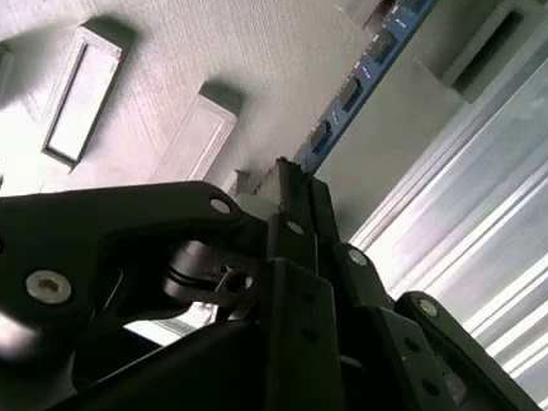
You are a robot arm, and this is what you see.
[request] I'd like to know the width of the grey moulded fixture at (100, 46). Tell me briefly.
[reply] roughly 0.7 in
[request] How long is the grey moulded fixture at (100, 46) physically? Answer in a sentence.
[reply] It comes to about 2.3 in.
